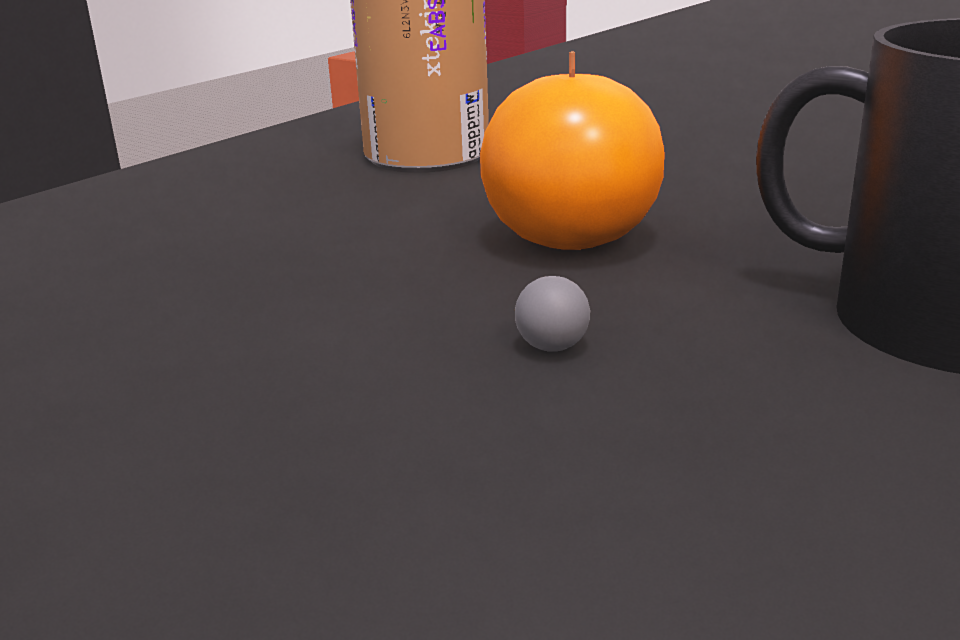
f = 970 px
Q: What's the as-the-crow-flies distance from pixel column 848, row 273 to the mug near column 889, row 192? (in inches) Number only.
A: 1.6
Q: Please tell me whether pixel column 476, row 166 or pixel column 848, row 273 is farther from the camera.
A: pixel column 476, row 166
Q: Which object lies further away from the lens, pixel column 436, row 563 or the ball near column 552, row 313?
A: ball near column 552, row 313
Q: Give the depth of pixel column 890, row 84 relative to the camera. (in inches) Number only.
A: 12.1
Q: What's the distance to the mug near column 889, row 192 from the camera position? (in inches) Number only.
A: 12.4
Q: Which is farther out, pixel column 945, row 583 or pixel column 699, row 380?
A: pixel column 699, row 380
